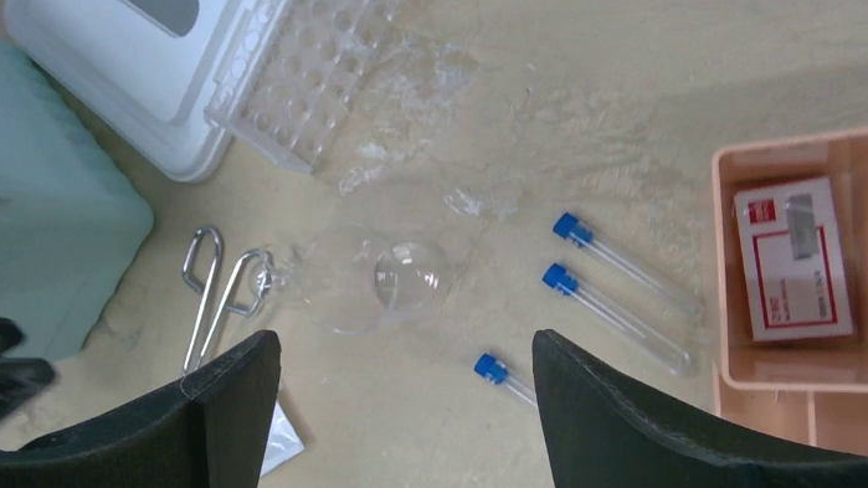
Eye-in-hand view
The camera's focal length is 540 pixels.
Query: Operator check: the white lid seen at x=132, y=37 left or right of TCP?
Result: Left.
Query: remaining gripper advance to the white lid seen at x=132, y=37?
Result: About 32.4 cm, forward only.
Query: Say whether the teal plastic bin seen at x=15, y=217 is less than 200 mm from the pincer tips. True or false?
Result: False
